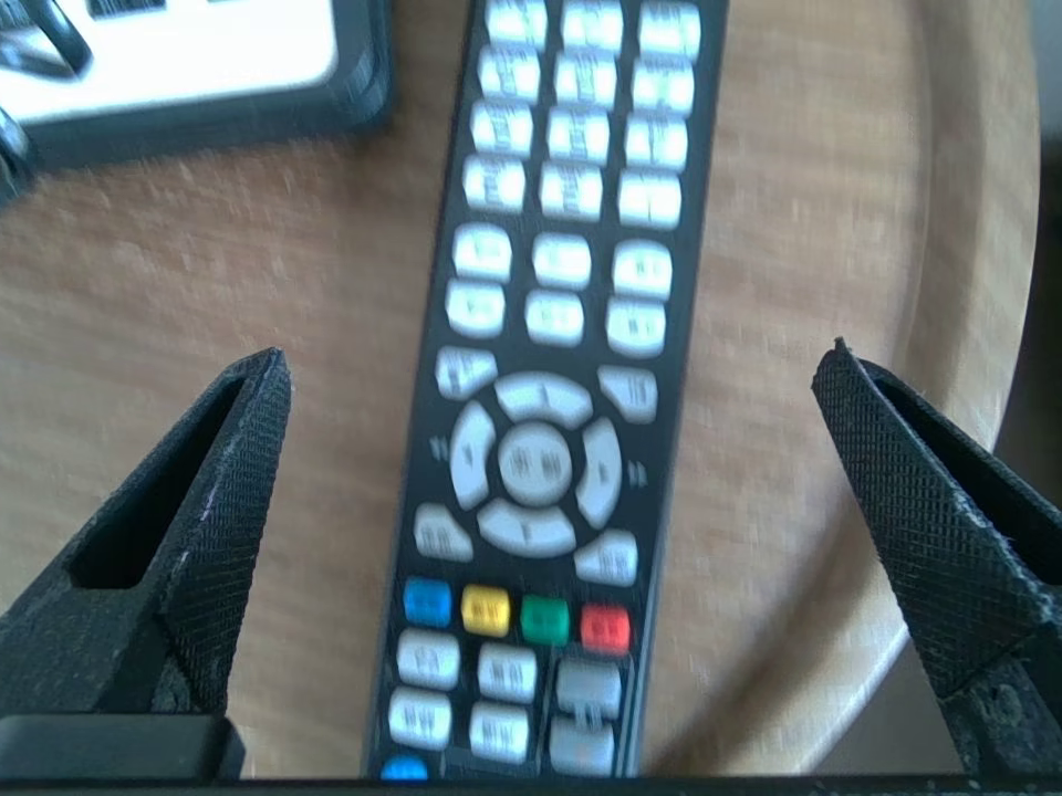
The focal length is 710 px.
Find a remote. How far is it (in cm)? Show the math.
Position in the image: (564, 266)
Endpoints: (420, 373), (679, 404)
Apparent size = √((679 − 420)² + (404 − 373)²) = 261 px
True size ≈ 5.2 cm
Depth = focal length × true size ÷ apparent size = 710 × 5.2 ÷ 261 = 14.1 cm
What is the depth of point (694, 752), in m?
0.146
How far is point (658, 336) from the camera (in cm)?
13.8
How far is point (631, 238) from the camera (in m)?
0.141
